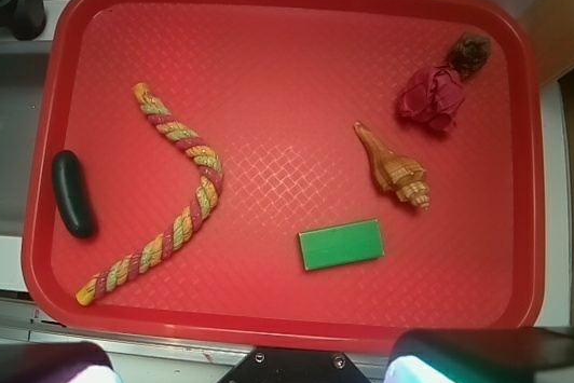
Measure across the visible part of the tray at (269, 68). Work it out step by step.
Real span ≈ 40.8 cm
Edges: (37, 143), (541, 182)
Span in the image = √((541 - 37)² + (182 - 143)²) = 506 px
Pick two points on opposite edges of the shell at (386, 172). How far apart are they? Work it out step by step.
Real span ≈ 2.7 cm
Edges: (377, 186), (398, 156)
Span in the image = √((398 - 377)² + (186 - 156)²) = 37 px
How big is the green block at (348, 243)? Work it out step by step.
Real span ≈ 6.2 cm
Edges: (301, 252), (381, 237)
Span in the image = √((381 - 301)² + (252 - 237)²) = 81 px
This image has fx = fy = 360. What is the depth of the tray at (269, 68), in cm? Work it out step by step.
Depth = focal length × real span / span in the image = 360 × 40.8 / 506 = 29.0 cm
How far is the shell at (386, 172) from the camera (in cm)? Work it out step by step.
Depth = focal length × real span / span in the image = 360 × 2.7 / 37 = 26.3 cm
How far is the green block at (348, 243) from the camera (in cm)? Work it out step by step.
Depth = focal length × real span / span in the image = 360 × 6.2 / 81 = 27.6 cm
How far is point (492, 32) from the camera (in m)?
0.288
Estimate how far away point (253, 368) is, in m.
0.258
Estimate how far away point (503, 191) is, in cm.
28.2
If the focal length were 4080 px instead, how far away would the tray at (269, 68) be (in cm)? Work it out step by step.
Depth = focal length × real span / span in the image = 4080 × 40.8 / 506 = 329.0 cm
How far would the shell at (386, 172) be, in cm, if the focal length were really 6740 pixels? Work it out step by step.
Depth = focal length × real span / span in the image = 6740 × 2.7 / 37 = 491.8 cm
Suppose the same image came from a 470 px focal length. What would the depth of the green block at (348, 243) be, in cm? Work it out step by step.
Depth = focal length × real span / span in the image = 470 × 6.2 / 81 = 36.0 cm
